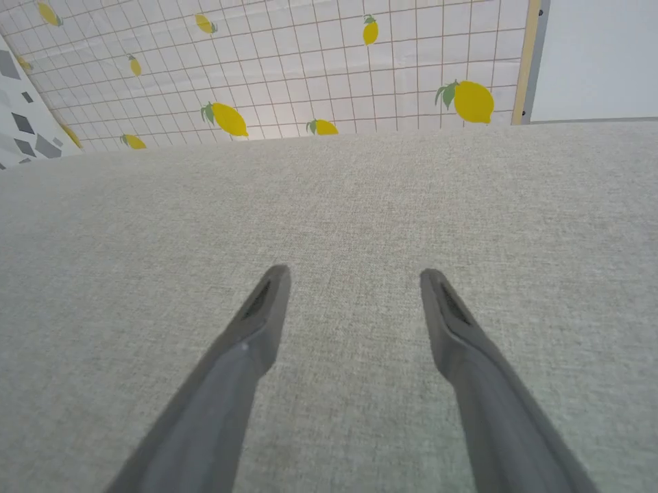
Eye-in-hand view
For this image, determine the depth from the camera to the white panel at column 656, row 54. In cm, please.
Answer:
69.6 cm
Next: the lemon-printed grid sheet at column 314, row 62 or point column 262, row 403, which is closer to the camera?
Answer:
point column 262, row 403
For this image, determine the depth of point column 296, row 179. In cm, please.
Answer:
24.1 cm
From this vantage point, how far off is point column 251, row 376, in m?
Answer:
0.077 m
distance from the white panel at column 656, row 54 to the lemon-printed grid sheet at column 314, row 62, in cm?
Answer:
77.0 cm
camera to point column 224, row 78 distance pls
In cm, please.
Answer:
81.2 cm
